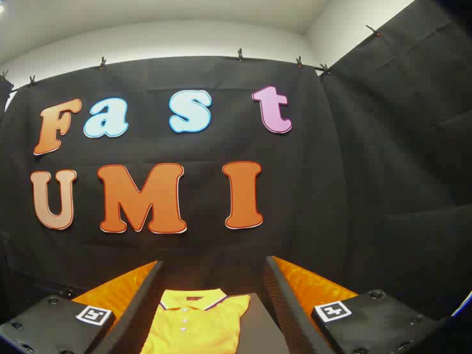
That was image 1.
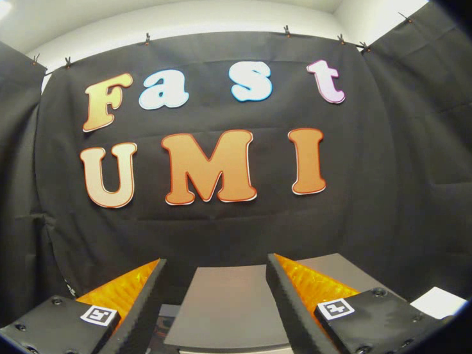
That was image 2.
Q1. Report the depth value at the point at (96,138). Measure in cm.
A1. 80.6

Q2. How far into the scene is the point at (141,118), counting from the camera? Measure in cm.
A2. 82.2

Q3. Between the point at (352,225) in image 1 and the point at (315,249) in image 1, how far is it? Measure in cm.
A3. 27.0

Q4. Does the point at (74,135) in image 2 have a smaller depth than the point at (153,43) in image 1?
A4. yes

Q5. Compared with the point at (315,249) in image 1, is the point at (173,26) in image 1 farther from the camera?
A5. yes

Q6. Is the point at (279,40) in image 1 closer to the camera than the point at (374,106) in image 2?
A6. no

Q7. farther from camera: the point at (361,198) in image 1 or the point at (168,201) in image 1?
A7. point at (361,198) in image 1

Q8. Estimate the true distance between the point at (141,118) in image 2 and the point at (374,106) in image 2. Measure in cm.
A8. 117.8

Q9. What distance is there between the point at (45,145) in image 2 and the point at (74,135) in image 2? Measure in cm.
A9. 20.7

